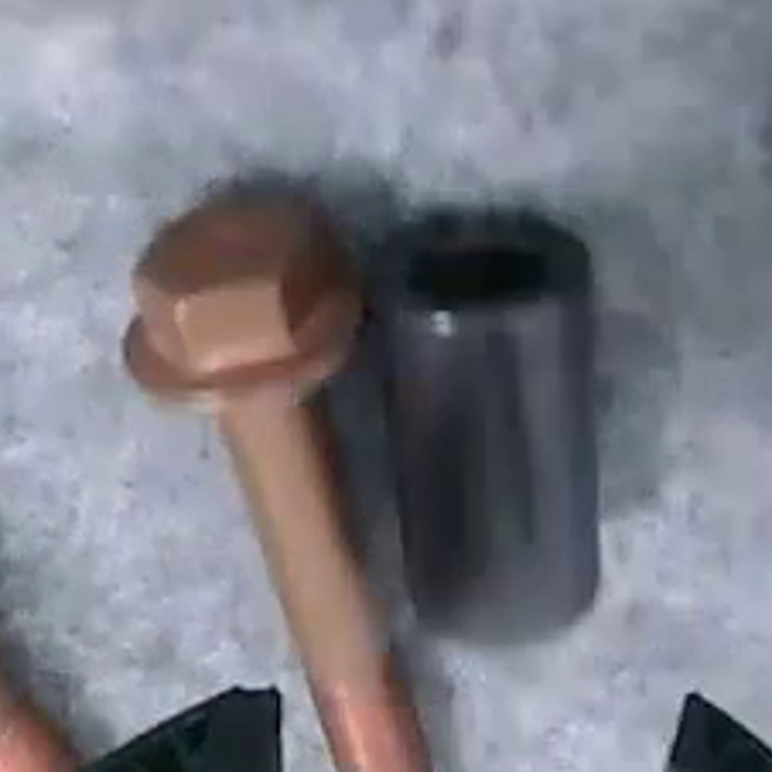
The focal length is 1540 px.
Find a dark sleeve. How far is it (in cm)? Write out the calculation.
Pixel: (486, 425)
Opposite edges: (483, 209), (490, 643)
Span in pixels = √((490 − 483)² + (643 − 209)²) = 434 px
Physical span ≈ 3.8 cm
Distance from the camera = focal length × physical span / span in pixels = 1540 × 3.8 / 434 = 13.5 cm
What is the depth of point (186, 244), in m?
0.125
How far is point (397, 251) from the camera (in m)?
0.130
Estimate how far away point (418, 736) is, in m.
0.162
